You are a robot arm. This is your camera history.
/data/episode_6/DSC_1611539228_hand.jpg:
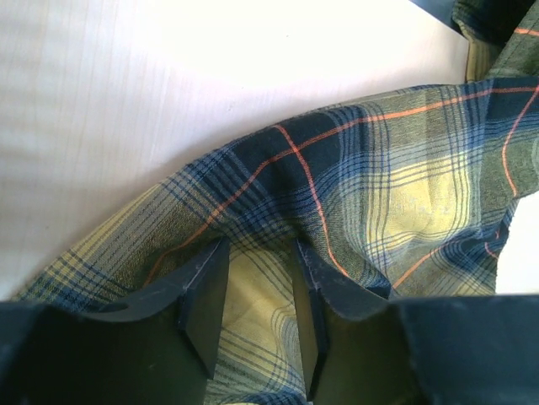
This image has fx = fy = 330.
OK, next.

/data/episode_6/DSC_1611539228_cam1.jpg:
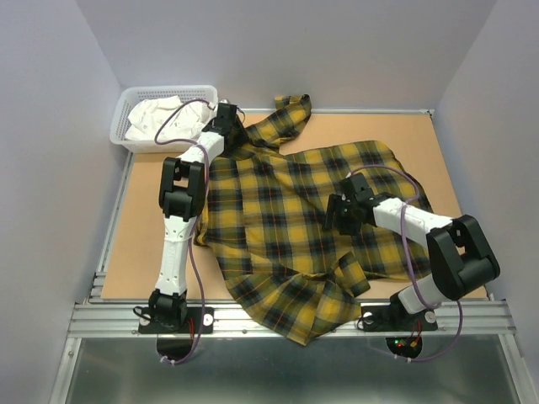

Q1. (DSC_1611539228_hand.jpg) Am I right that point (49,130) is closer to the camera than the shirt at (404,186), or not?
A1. Yes

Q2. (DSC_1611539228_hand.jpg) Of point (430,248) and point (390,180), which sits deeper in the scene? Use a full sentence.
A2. Of point (430,248) and point (390,180), the more remote from the camera is point (430,248).

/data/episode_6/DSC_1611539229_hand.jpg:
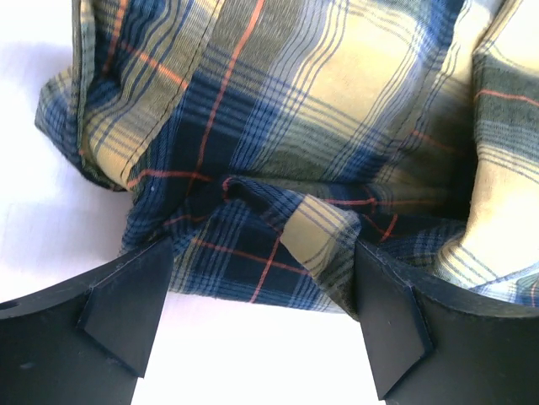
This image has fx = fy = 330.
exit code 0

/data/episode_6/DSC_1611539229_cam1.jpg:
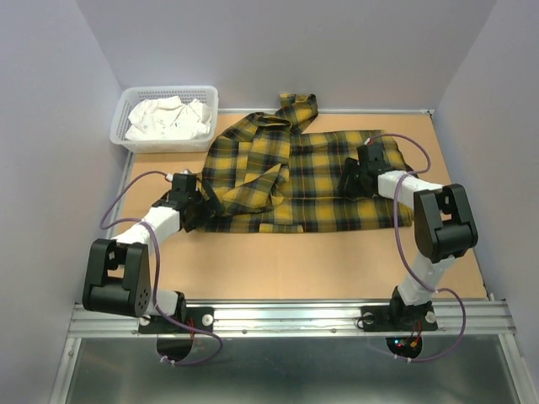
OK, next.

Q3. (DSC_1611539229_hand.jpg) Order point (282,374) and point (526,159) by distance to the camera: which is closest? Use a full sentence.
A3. Point (282,374) and point (526,159) differ in depth, and the closer of them is point (526,159).

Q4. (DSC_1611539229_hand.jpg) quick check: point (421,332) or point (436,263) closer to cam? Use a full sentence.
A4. Of point (421,332) and point (436,263), the shallower in depth is point (421,332).

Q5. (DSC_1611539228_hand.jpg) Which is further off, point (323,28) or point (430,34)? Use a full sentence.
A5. Ranking point (323,28) and point (430,34) by depth, the farther comes out as point (430,34).

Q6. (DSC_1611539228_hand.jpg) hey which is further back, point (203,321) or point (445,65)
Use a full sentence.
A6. As for point (203,321) and point (445,65), the farther away is point (445,65).

